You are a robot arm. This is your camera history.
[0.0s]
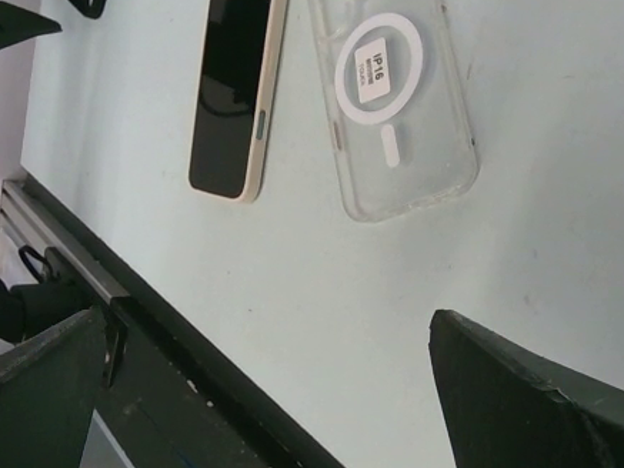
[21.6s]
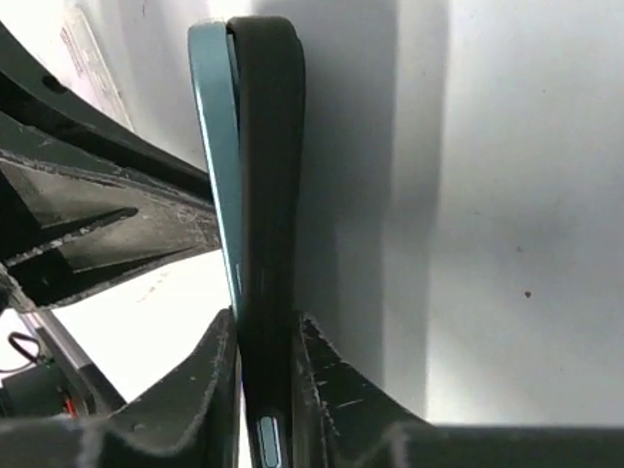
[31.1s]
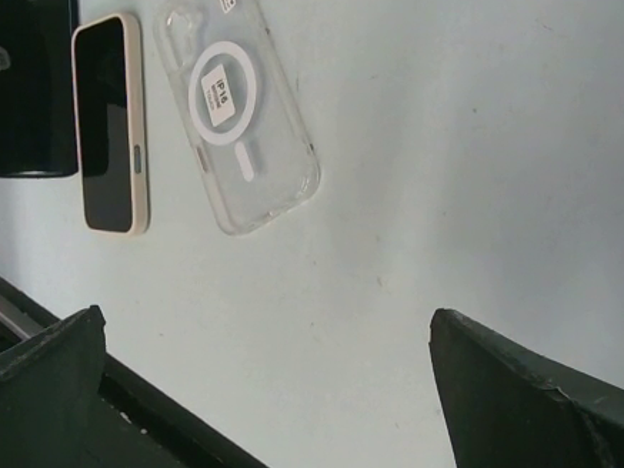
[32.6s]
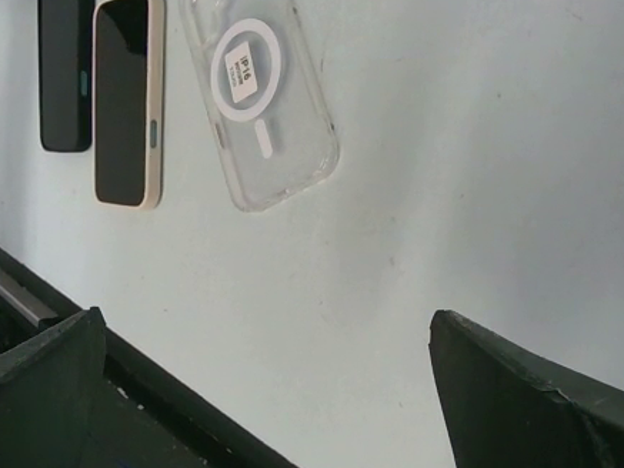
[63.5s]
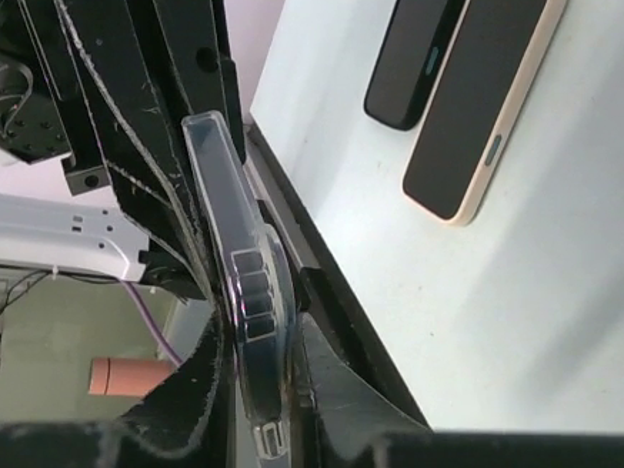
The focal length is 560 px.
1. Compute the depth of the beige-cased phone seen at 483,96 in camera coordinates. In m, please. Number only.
0.348
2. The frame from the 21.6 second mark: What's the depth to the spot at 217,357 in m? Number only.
0.104
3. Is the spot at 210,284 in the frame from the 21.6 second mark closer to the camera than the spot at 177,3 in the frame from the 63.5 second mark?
No
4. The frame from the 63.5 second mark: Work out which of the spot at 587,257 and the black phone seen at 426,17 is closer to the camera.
spot at 587,257
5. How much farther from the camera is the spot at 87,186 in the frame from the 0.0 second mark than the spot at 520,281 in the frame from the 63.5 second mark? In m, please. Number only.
0.256
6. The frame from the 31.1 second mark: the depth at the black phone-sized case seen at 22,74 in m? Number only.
0.415
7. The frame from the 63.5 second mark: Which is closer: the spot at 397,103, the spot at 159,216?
spot at 159,216
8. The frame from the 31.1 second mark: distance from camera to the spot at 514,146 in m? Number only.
0.222
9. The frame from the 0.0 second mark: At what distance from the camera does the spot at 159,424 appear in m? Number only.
0.453
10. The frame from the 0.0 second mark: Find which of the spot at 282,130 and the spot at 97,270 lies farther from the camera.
spot at 97,270
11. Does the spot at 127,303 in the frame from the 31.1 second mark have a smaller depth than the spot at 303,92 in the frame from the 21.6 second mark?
No
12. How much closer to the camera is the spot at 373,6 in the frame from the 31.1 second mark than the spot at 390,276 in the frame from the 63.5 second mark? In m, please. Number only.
0.172
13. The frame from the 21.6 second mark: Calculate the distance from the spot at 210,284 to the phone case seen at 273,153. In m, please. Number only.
0.134
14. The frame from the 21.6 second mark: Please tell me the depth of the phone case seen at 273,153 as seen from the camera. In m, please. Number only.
0.122
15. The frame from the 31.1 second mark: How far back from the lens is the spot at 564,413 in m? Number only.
0.084
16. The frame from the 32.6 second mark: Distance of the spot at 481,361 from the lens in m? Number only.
0.114
